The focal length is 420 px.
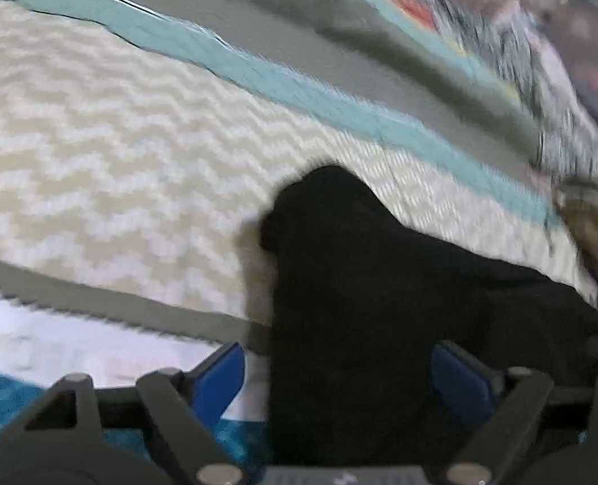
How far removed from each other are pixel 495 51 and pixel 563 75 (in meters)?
0.216

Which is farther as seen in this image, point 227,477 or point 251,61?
point 251,61

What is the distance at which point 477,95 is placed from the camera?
690mm

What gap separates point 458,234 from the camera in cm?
42.5

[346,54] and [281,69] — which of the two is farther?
[346,54]

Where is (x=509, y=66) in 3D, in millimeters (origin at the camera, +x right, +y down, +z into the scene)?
(589, -511, 1021)

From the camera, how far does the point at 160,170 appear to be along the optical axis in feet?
0.884

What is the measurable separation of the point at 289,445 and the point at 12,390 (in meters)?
0.125

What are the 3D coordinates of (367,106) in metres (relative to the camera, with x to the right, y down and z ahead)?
(0.087, -0.178, 0.524)

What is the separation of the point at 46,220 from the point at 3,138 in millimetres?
70

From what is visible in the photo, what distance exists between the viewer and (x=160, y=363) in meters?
0.190

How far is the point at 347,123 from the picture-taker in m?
0.468

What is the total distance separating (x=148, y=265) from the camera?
22.1 cm

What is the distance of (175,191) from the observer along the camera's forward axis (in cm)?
26.6

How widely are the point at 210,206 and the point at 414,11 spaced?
0.709 metres

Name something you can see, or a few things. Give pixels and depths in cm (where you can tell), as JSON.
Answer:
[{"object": "black pants", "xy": [379, 309]}, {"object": "teal strip", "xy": [232, 61], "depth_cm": 42.4}, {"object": "bed cover", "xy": [50, 134], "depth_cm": 23.2}]

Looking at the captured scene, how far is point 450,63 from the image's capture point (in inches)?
26.18

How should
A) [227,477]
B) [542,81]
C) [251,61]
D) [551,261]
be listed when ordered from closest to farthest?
[227,477]
[251,61]
[551,261]
[542,81]
